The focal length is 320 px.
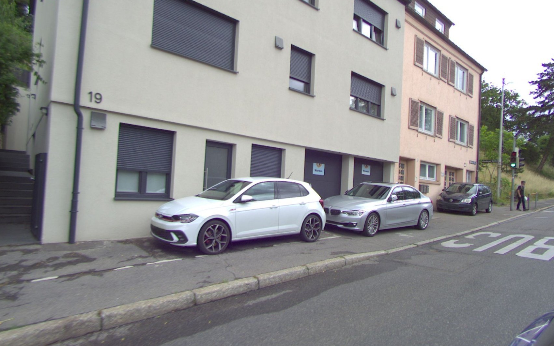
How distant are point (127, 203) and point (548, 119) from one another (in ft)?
227

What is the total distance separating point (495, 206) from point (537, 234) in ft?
33.2

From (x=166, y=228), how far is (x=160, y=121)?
2703 mm

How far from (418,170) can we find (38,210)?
15.3m

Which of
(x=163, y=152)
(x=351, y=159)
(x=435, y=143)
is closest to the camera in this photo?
(x=163, y=152)

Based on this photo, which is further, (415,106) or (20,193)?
(415,106)

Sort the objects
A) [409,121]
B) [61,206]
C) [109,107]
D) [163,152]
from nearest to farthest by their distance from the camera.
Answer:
[61,206] → [109,107] → [163,152] → [409,121]

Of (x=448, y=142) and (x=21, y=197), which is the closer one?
(x=21, y=197)

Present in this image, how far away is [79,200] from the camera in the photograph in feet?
20.5

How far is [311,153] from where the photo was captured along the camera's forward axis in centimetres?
1135

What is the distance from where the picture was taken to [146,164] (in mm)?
7381

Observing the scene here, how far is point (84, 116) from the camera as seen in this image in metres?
6.42

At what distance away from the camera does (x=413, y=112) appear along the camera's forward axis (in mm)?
15131

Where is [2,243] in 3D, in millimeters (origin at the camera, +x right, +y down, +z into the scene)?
(-5195, 1273, 5940)

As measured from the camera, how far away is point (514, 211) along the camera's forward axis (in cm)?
1757

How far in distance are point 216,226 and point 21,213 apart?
5.28 m

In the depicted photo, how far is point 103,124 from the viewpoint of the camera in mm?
6596

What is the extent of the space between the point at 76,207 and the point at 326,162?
26.8ft

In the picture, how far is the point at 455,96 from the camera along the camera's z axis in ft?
59.4

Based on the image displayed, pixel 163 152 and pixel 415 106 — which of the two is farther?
pixel 415 106

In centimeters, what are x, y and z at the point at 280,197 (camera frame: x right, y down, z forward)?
(8, 52, 713)

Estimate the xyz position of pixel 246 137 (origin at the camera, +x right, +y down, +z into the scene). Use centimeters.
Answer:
(-84, -95, 896)

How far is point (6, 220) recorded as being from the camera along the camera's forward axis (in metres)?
7.17
